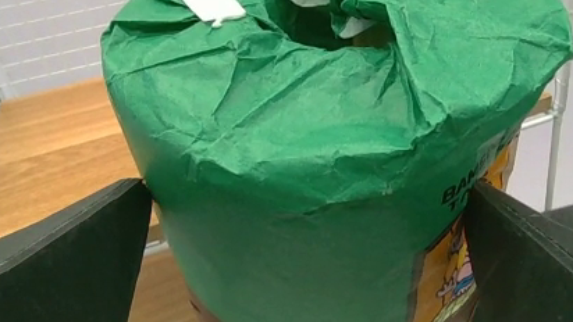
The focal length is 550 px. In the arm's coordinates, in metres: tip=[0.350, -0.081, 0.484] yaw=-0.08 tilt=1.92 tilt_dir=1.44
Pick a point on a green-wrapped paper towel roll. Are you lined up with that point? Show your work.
Green-wrapped paper towel roll: pixel (333, 138)
Where the gripper would land if lowered vertically: (298, 197)
Error right in the image: about 0.013 m
Error up in the image: about -0.037 m, ignoring height (the point only appears above the landing spot because of the viewpoint)
Image right, in the arm's axes = (cos(yaw), sin(yaw)) = (cos(-0.08), sin(-0.08)) = (0.997, -0.080)
Image up, in the arm's axes = (-sin(yaw), cos(yaw)) = (0.080, 0.997)
Move = error right * image right + error up * image up = 0.013 * (0.997, -0.080) + (-0.037) * (0.080, 0.997) = (0.010, -0.038) m
Goal = tip + move = (0.350, -0.081) + (0.010, -0.038) = (0.360, -0.119) m
Distance to move = sqrt(0.010^2 + (-0.038)^2) = 0.039 m
Lined up (within 0.02 m)? 0.039 >= 0.02, so no
